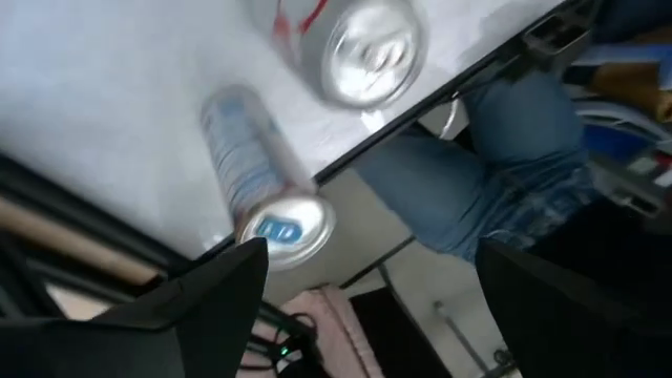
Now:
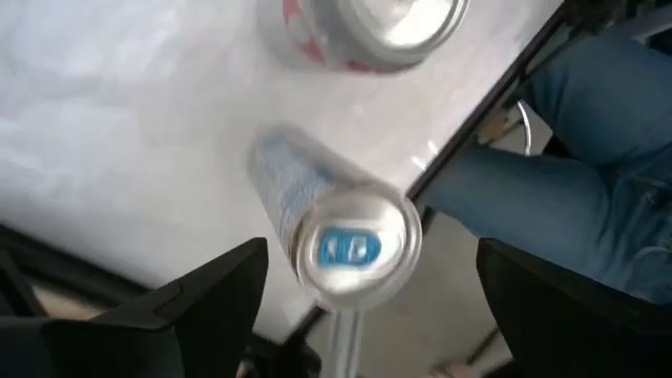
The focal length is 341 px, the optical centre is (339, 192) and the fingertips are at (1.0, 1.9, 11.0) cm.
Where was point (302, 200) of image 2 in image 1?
[254, 191]
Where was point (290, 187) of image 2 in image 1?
[244, 171]
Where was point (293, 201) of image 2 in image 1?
[246, 187]
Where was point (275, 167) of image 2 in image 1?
[232, 140]
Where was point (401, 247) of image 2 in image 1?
[316, 233]
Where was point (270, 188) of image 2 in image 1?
[223, 157]
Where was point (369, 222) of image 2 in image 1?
[298, 216]
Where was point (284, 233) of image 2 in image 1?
[232, 206]
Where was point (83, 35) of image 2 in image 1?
out of view
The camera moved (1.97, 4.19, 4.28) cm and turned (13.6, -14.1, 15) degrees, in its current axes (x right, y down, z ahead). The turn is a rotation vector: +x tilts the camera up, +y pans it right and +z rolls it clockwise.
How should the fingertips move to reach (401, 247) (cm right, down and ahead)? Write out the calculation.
Match in image 1: (316, 233)
Lens distortion: small
With the camera's turn undone = (316, 233) rotated by (-13.6, 14.1, -15) degrees = (425, 314)
Disparity in y = 314 - 247 = 67 px
Pixels from centre = 314 - 192 = 122 px
Depth = (focal length × move down - pixels from centre × move ahead) / disparity = (341 × 4.19 - 122 × 4.28) / 67 = (1428.79 - 522.16) / 67 = 906.63 / 67 = 13.5 cm
Right of the camera = (x - centre x) × depth / focal length = (401 - 339) × 13.5 / 341 = 2.5 cm
Down from the camera = (y - centre y) × depth / focal length = (247 - 192) × 13.5 / 341 = 2.2 cm
From the fingertips = (right, down, depth) - fingertips = (2.5, 2.2, 13.5) - (1.0, 1.9, 11.0) = (1.5, 0.3, 2.5) cm
Between the fingers? no
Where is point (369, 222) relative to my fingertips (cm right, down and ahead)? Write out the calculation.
Match in image 1: (298, 216)
Lens distortion: small
With the camera's turn undone = (298, 216) rotated by (-13.6, 14.1, -15) degrees = (401, 299)
Disparity in y = 299 - 222 = 77 px
Pixels from centre = 299 - 192 = 107 px
Depth = (focal length × move down - pixels from centre × move ahead) / disparity = (341 × 4.19 - 107 × 4.28) / 77 = (1428.79 - 457.96) / 77 = 970.83 / 77 = 12.6 cm
Right of the camera = (x - centre x) × depth / focal length = (369 - 339) × 12.6 / 341 = 1.1 cm
Down from the camera = (y - centre y) × depth / focal length = (222 - 192) × 12.6 / 341 = 1.1 cm
From the fingertips = (right, down, depth) - fingertips = (1.1, 1.1, 12.6) - (1.0, 1.9, 11.0) = (0.1, -0.8, 1.6) cm
Between the fingers? no
